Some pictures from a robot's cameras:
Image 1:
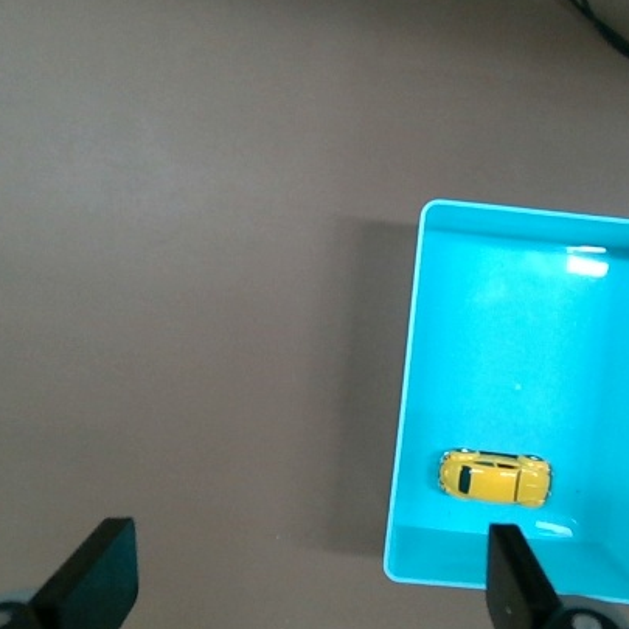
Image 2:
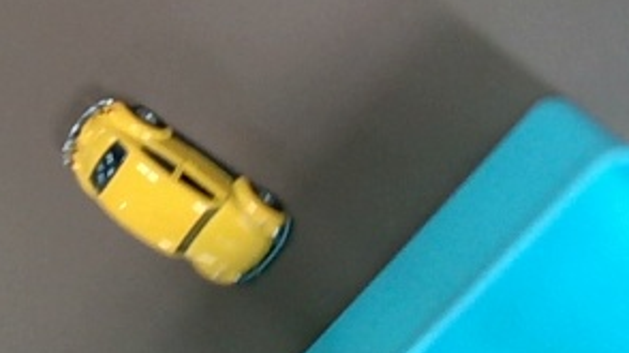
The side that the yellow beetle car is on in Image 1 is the right.
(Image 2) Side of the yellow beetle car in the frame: left.
